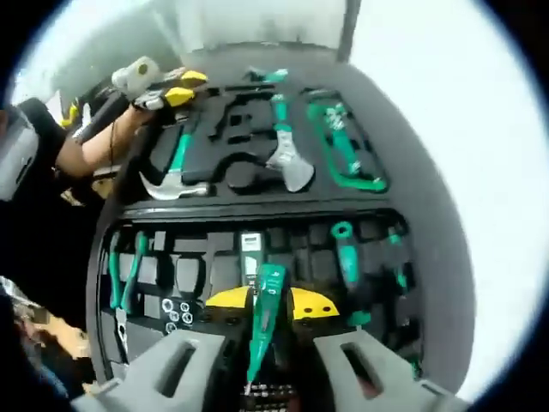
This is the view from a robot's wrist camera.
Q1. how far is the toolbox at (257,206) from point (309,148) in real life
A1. approximately 0.106 meters

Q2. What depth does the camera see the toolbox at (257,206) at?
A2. approximately 0.178 meters

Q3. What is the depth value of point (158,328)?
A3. approximately 0.117 meters

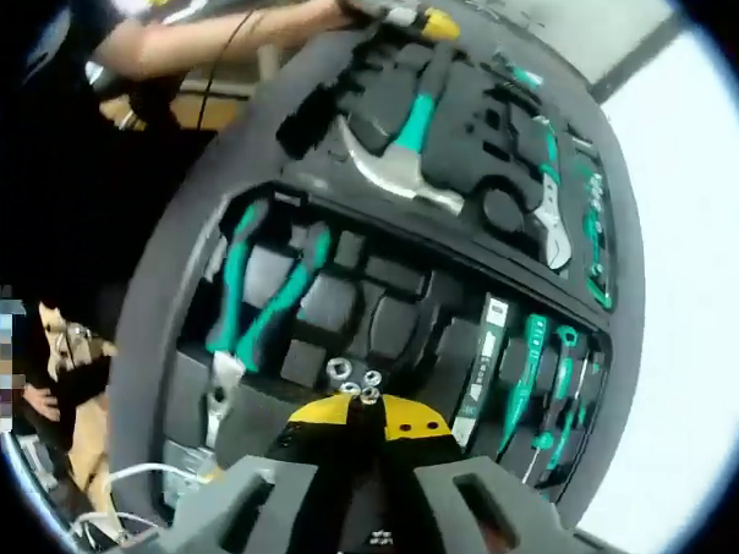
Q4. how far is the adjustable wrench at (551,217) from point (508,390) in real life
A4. approximately 0.151 meters

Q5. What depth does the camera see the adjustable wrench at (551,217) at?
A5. approximately 0.183 meters

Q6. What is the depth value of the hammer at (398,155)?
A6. approximately 0.165 meters

